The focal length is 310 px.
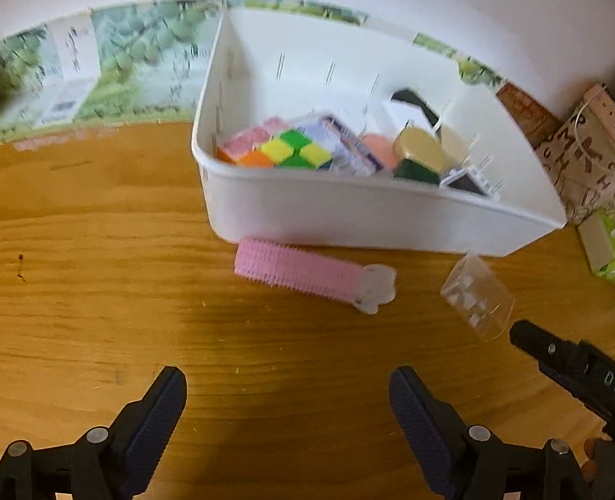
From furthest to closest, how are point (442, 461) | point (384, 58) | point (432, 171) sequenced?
1. point (384, 58)
2. point (432, 171)
3. point (442, 461)

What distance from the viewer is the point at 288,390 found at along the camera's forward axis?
0.579ft

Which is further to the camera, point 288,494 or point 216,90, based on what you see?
point 216,90

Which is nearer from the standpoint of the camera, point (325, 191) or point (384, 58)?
point (325, 191)

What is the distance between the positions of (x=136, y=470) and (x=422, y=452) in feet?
0.272

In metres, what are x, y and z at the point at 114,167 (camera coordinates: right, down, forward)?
(-0.162, -0.075, 0.222)

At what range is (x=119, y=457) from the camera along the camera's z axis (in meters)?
0.054

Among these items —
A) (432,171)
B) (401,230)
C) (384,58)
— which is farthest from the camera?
(384,58)

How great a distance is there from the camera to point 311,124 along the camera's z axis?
0.795 ft

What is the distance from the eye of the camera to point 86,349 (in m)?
0.153

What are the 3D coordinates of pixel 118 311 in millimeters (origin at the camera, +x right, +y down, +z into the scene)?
(-122, 37, 171)

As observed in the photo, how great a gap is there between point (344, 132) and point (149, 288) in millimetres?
194

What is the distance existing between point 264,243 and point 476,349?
0.193 metres

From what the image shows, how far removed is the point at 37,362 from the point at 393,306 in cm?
26.0

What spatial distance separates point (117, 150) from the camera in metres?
0.231

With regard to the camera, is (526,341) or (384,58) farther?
(384,58)

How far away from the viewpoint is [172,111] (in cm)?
26.7

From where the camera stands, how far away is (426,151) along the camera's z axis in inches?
10.43

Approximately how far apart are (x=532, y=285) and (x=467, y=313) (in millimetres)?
129

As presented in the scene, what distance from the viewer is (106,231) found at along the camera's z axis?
19.4 centimetres

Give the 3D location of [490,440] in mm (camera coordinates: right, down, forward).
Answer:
(52, 50, 62)

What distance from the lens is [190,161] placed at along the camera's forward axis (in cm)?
24.2

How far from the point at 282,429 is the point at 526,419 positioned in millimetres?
235
